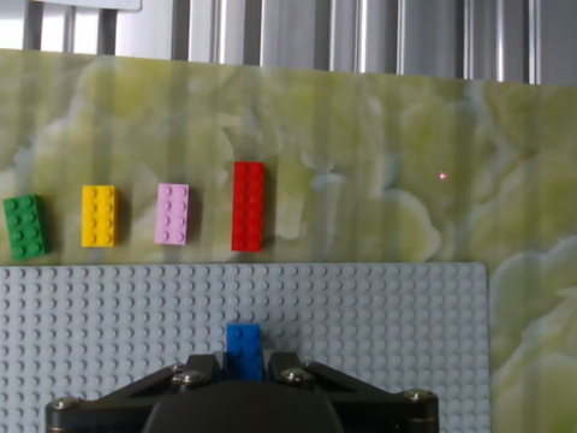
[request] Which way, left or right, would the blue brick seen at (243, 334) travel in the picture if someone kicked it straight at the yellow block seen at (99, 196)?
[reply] left
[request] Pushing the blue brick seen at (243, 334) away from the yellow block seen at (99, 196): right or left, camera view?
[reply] right
